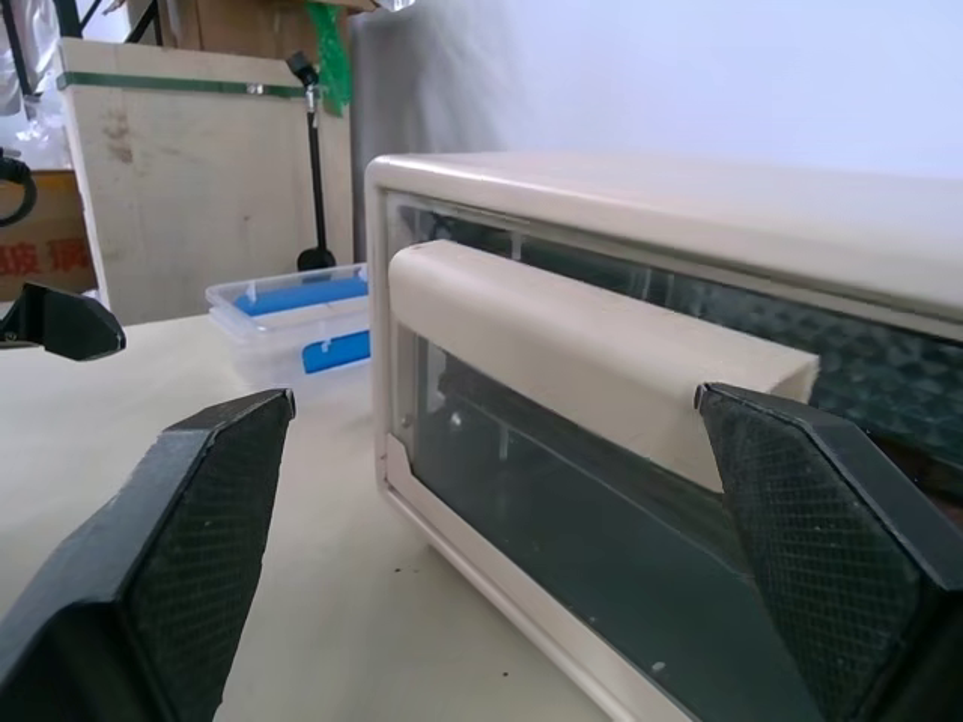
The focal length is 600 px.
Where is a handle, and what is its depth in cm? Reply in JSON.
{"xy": [602, 369], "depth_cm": 13.0}
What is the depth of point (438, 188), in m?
0.226
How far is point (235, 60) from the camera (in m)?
0.969
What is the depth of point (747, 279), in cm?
14.2
